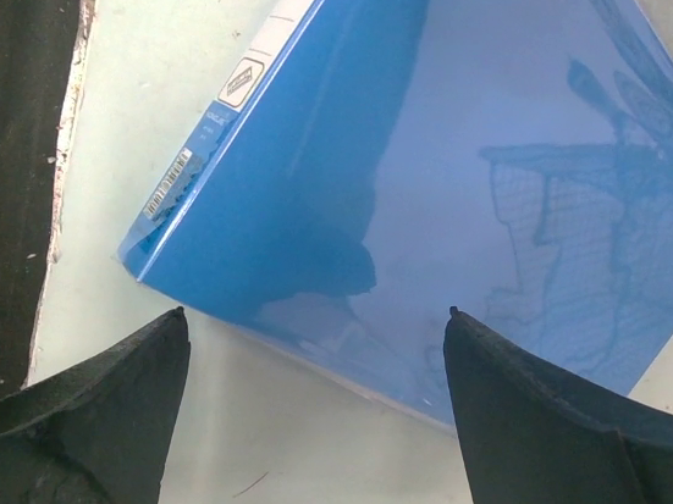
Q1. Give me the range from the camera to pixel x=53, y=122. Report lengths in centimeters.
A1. 13.7 centimeters

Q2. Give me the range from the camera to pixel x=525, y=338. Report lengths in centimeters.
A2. 21.4 centimeters

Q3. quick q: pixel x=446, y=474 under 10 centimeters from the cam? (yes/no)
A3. No

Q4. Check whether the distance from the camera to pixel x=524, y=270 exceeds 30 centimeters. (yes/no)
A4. No

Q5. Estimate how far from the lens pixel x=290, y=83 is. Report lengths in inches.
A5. 5.4 inches

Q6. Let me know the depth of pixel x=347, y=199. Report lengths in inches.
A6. 6.1 inches

